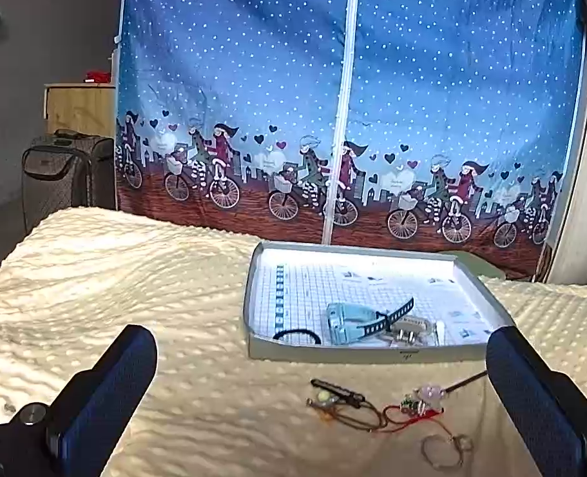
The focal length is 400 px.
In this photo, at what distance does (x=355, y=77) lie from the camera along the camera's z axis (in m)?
1.047

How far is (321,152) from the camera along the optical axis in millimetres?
1118

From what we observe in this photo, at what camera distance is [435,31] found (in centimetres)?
95.9

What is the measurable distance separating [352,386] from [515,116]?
3.262ft

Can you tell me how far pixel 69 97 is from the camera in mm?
1396

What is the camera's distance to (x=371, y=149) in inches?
43.13

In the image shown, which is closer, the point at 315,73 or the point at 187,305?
the point at 187,305

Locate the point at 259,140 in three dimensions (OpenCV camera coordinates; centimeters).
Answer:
(-10.2, -28.5, 114.0)

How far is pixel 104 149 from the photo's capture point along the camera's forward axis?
1.323 metres

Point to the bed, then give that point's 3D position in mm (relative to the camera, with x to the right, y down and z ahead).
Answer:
(6, 316), at (-378, 107, 415)

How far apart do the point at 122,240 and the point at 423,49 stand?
913 millimetres

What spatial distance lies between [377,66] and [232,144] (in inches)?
19.19

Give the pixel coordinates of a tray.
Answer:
[258,316]

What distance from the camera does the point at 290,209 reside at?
1224mm

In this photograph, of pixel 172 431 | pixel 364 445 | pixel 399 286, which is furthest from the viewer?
pixel 399 286

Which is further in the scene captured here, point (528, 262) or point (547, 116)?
point (528, 262)

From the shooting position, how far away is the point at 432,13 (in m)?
0.942

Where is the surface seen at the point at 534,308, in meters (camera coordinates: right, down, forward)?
(0.387, 0.119, 0.551)

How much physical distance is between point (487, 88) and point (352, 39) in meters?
0.419
